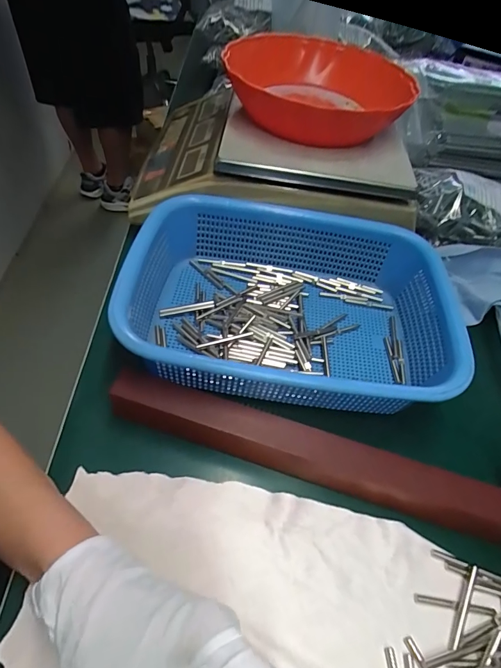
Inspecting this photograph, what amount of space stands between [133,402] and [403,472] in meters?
0.203

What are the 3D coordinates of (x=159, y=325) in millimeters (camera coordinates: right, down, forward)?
(-88, -8, 363)

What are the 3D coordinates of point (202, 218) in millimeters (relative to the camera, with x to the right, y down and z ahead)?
(-51, -121, 395)

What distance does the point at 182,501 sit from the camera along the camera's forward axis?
271 mm

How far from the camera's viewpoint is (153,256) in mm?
368

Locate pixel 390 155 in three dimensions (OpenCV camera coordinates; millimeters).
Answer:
(148, -189, 397)

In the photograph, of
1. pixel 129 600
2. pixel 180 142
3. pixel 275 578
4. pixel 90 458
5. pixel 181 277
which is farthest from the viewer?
pixel 180 142

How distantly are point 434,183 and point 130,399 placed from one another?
16.55 inches

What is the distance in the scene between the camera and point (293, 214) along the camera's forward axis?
1.292 feet

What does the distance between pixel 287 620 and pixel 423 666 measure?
3.32 inches

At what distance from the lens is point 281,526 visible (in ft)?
0.881

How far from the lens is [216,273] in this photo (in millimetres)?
420

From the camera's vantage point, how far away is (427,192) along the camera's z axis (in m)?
0.439

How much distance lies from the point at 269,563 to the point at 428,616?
0.109 meters

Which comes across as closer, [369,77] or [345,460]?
[345,460]

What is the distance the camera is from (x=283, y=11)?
572 millimetres

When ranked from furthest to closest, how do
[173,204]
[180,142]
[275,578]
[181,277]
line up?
[180,142] > [181,277] > [173,204] > [275,578]

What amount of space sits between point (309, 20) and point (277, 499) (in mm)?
615

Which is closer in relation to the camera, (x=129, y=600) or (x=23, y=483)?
(x=129, y=600)

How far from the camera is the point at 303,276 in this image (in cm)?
42.6

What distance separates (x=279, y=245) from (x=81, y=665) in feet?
1.199

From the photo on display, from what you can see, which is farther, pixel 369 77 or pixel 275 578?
pixel 369 77

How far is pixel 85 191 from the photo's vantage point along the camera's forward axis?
1.625m
